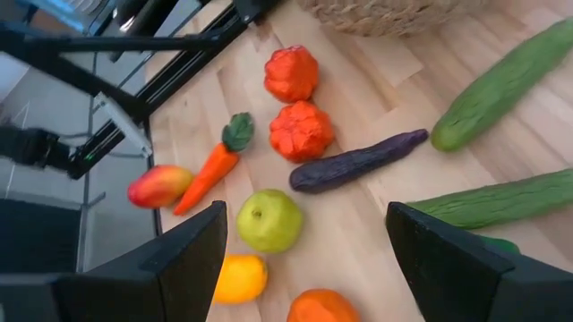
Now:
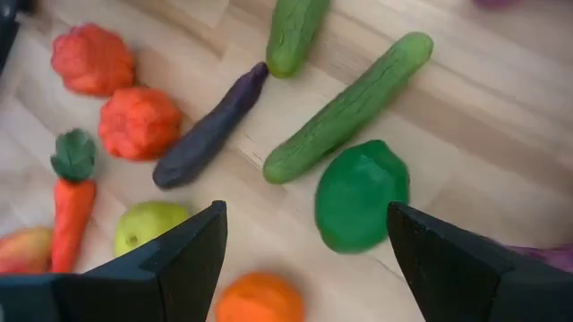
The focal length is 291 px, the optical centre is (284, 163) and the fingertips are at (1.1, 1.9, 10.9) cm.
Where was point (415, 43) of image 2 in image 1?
out of view
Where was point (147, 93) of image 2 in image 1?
[318, 112]
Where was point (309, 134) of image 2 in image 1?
[444, 206]
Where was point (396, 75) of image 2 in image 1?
[559, 196]
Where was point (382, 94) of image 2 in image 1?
[535, 206]
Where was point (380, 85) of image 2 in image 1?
[536, 197]
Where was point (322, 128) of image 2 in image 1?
[460, 207]
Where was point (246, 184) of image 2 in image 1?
[360, 219]
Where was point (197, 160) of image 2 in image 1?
[332, 179]
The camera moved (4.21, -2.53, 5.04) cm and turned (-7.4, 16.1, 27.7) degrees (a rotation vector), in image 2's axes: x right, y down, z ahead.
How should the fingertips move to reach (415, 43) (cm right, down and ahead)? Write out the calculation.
In image 1: out of view, so can't triangulate
Depth by eye ≈ 21.5 cm
Right of the camera ≈ 9.9 cm
Down from the camera ≈ -9.0 cm
From the fingertips = (right, down, depth) - fingertips = (9.9, -9.0, 21.5) - (1.1, 1.9, 10.9) = (8.8, -10.9, 10.6) cm
Between the fingers? no
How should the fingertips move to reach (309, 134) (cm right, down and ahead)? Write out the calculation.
In image 1: (444, 206)
Lens distortion: small
Corrected for the turn = (444, 206) rotated by (7.4, -16.1, -27.7) degrees = (346, 114)
Parallax in x = 346 - 309 = 37 px
Pixels from centre = 346 - 284 = 62 px
Depth = (focal length × move right - pixels from centre × move ahead) / parallax = (291 × 4.21 - 62 × 5.04) / 37 = (1225.11 - 312.48) / 37 = 912.63 / 37 = 24.7 cm
Right of the camera = (x - centre x) × depth / focal length = (309 - 284) × 24.7 / 291 = 2.1 cm
Down from the camera = (y - centre y) × depth / focal length = (134 - 163) × 24.7 / 291 = -2.5 cm
From the fingertips = (right, down, depth) - fingertips = (2.1, -2.5, 24.7) - (1.1, 1.9, 10.9) = (1.0, -4.4, 13.8) cm
Between the fingers? no
